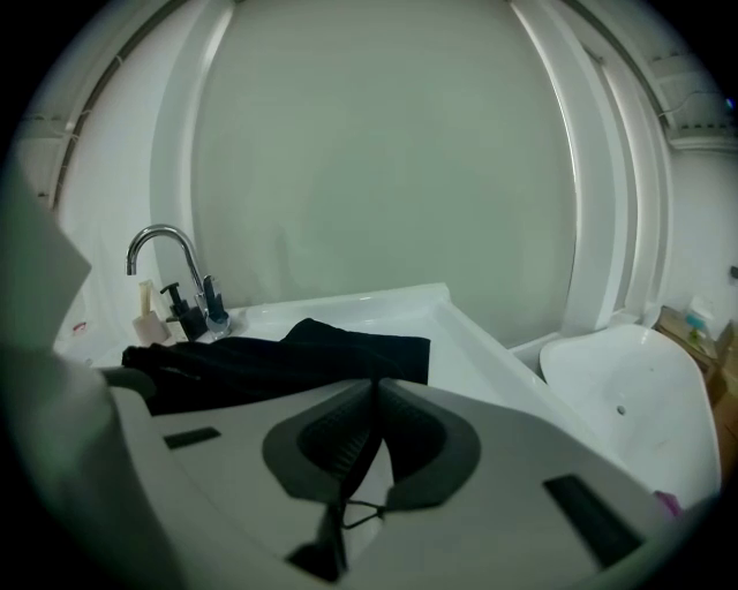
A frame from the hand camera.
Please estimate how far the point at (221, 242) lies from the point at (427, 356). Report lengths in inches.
25.1 inches.
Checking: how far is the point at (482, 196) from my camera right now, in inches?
17.2 inches.
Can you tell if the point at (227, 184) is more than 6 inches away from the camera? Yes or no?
Yes.
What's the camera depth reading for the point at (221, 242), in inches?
17.1 inches.
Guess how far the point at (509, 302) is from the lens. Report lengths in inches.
21.8 inches.
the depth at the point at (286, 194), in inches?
16.2 inches.
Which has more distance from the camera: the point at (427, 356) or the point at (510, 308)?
The point at (510, 308).
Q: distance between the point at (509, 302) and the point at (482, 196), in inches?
15.4 inches.
